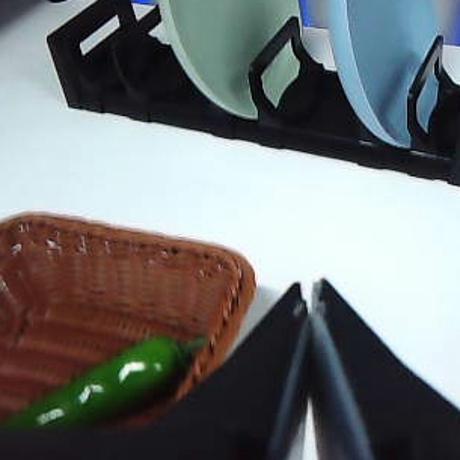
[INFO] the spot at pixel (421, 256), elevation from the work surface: 0 millimetres
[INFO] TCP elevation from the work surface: 270 millimetres
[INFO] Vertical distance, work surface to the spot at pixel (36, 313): 16 millimetres
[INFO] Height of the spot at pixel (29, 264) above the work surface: 43 millimetres
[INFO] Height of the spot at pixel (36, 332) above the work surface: 15 millimetres
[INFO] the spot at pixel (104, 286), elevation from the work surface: 29 millimetres
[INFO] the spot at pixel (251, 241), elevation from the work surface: 0 millimetres
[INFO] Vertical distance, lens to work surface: 375 millimetres
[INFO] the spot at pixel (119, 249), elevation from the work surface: 59 millimetres
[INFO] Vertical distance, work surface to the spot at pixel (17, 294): 31 millimetres
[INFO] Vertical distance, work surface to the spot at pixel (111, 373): 49 millimetres
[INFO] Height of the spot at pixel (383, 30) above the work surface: 94 millimetres
